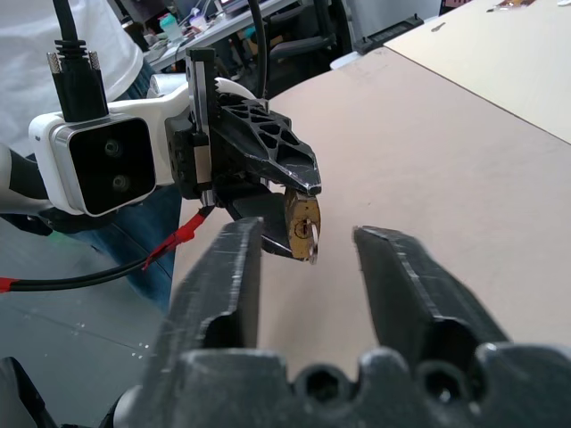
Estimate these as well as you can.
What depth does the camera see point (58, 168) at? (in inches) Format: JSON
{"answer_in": 5.8}
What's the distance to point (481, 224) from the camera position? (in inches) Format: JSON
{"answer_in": 10.2}
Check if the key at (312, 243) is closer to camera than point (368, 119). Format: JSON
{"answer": true}
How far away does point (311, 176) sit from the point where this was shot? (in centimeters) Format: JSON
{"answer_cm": 11.9}
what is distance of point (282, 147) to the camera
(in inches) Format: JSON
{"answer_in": 5.1}
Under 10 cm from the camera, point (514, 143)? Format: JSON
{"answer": false}
